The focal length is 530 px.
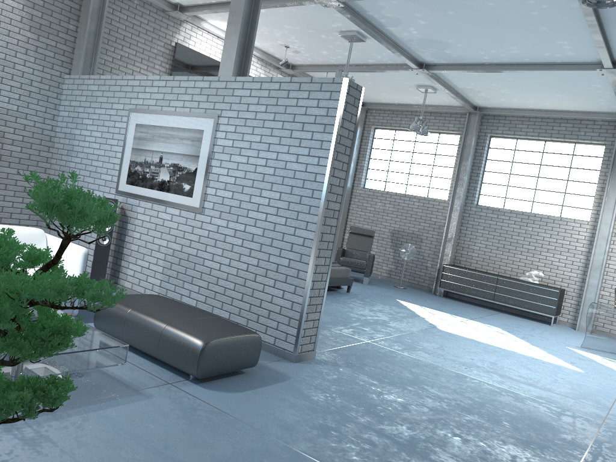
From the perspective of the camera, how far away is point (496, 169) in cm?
1118

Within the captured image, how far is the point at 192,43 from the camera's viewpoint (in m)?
8.73

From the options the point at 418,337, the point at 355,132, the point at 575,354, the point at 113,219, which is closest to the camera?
the point at 113,219

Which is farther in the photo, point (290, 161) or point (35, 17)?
point (35, 17)

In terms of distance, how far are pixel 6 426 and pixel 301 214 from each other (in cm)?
275

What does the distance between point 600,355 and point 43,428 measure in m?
7.46

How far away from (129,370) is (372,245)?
8.15 metres

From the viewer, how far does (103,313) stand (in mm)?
4311

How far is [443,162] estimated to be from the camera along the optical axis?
39.0 ft

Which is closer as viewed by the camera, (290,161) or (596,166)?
(290,161)

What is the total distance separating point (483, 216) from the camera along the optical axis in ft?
36.3

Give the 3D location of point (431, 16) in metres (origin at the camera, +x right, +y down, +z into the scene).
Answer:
(1.56, -2.72, 6.76)

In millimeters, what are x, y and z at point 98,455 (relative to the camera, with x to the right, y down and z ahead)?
(-1016, 1089, 2593)

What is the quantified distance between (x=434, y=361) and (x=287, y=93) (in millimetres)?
3112

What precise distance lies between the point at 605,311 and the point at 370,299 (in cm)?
356

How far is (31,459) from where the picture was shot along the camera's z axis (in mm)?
2453

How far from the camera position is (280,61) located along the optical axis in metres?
10.2

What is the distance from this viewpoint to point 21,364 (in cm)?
306

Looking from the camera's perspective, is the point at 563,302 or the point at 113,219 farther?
the point at 563,302

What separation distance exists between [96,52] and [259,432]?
5.96 metres

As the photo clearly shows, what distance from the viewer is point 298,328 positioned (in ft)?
15.3

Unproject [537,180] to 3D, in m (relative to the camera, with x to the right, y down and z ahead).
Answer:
(4.59, -1.02, 10.68)

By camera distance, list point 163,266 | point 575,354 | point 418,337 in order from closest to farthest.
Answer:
point 163,266 → point 418,337 → point 575,354
